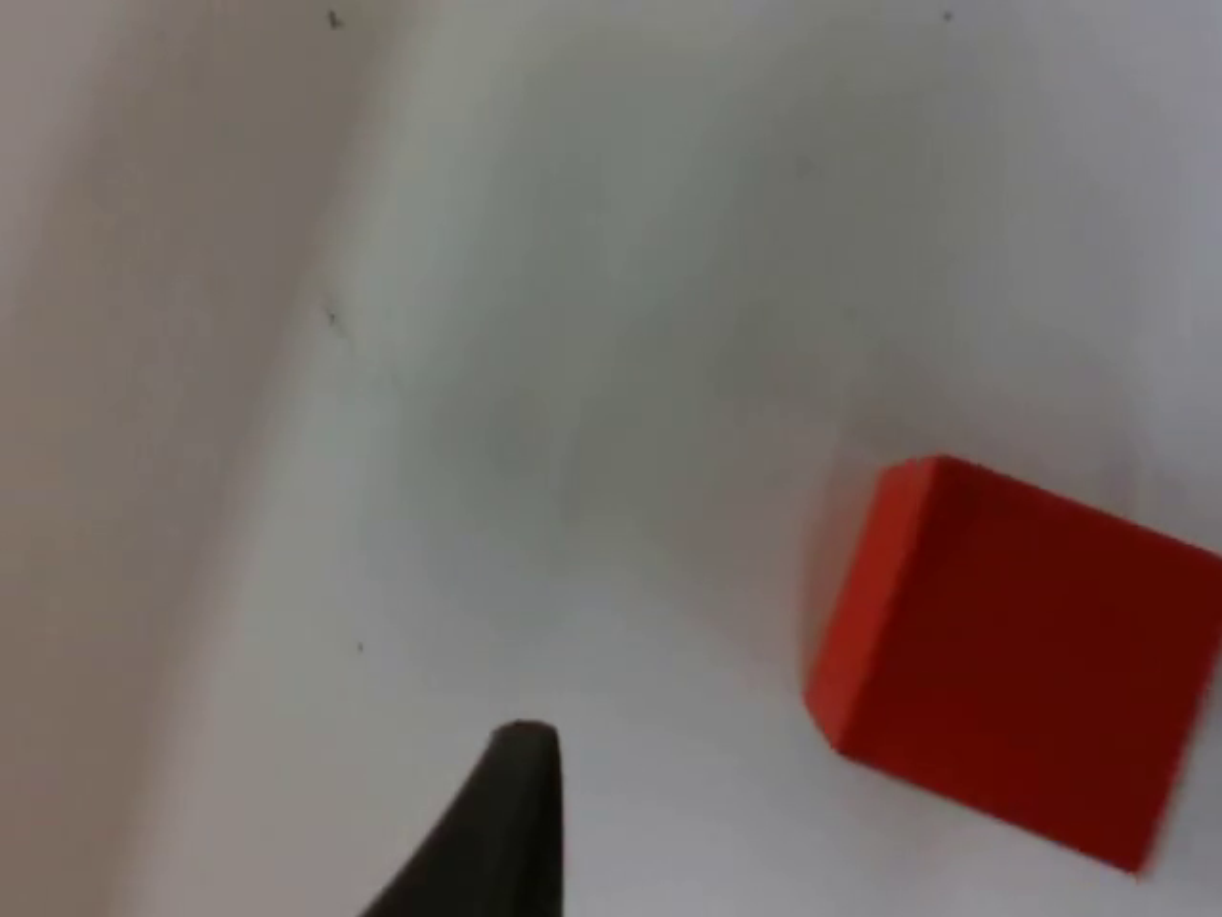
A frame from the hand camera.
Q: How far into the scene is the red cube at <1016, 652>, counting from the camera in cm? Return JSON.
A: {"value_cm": 16.9}
